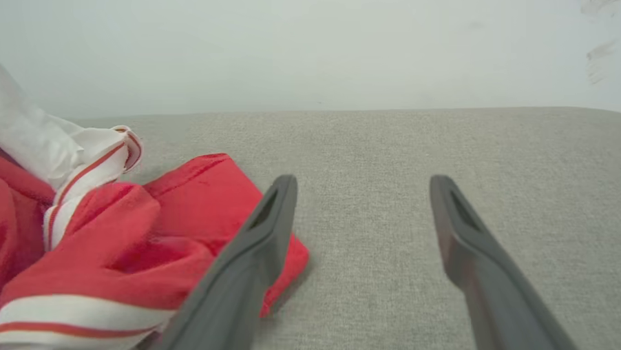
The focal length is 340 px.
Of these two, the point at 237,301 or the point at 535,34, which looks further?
the point at 535,34

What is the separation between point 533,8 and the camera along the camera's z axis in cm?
45.9

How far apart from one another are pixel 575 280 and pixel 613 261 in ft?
0.123

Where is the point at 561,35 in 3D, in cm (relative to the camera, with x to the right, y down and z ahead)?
(39.6, -22.2, 47.0)

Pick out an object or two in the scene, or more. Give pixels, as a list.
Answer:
- garment [99, 244]

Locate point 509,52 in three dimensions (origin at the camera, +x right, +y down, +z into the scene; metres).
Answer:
(0.323, -0.202, 0.502)

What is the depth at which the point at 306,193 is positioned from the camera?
308 mm

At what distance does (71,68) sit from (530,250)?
0.802 metres

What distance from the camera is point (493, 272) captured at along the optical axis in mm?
69

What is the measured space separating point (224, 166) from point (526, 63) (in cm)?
50.2

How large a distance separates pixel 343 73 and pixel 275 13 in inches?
5.68

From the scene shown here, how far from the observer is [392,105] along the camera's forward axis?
597mm

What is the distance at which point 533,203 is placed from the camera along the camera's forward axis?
10.26 inches

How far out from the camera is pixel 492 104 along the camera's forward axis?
1.827 ft

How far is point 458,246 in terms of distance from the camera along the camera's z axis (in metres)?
0.078

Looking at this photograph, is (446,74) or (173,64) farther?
(173,64)

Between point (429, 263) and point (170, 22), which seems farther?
point (170, 22)

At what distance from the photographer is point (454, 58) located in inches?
20.75
